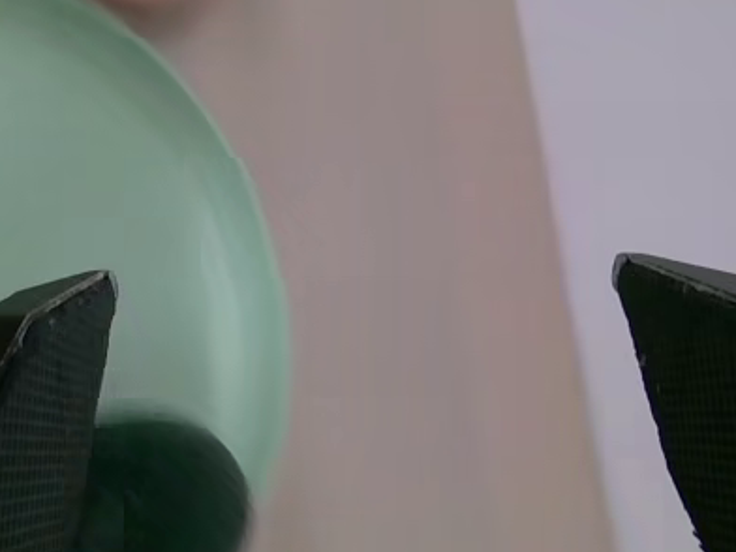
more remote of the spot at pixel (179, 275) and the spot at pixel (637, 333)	spot at pixel (179, 275)
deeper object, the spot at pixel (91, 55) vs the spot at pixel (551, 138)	spot at pixel (551, 138)
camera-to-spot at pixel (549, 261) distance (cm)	60.1
